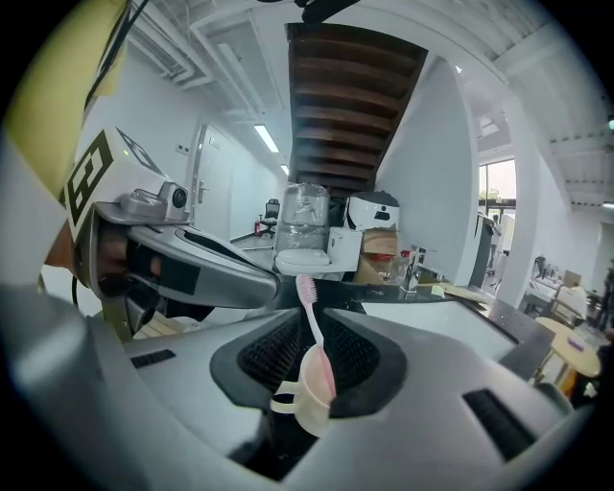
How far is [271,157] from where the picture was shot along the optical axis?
3.78m

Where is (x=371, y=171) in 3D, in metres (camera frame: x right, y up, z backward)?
(1.028, 1.127, -2.076)

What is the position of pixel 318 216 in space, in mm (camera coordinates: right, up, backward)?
(109, 263, -1487)

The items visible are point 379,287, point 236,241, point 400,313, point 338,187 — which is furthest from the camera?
point 236,241

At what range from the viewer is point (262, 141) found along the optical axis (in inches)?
117.98

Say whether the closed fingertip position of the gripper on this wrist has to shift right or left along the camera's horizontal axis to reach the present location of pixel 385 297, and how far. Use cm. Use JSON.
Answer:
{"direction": "right", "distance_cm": 25.9}

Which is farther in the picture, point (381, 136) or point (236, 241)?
point (236, 241)

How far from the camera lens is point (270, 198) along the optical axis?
4.92m

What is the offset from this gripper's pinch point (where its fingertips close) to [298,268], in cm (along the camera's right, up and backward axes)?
(-6.1, -16.2, -100.6)

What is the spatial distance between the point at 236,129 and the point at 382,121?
103.17 inches

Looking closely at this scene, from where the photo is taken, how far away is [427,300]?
0.41 metres

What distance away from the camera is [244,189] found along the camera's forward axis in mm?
3135

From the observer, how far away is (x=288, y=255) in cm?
122.1

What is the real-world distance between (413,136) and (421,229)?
102.4 centimetres

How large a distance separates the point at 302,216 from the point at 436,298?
1293 mm

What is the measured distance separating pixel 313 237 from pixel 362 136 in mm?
1499

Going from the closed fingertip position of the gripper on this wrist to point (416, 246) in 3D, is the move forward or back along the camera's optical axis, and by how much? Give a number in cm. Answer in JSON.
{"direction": "forward", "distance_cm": 32.5}

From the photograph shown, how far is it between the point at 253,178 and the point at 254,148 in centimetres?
78.4

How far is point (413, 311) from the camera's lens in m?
0.36

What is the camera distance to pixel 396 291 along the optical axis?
46.6 cm

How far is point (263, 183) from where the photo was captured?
415.0 centimetres

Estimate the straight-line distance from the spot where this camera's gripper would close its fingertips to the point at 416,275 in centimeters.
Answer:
52.3

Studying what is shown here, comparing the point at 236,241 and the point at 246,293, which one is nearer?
the point at 246,293

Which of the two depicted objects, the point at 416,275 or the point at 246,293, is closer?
the point at 246,293

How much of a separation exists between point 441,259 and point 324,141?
1.91m

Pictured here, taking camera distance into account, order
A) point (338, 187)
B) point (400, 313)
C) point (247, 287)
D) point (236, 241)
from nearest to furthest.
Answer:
point (247, 287)
point (400, 313)
point (338, 187)
point (236, 241)

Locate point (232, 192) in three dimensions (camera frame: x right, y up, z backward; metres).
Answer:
(-1.537, 1.012, -2.700)
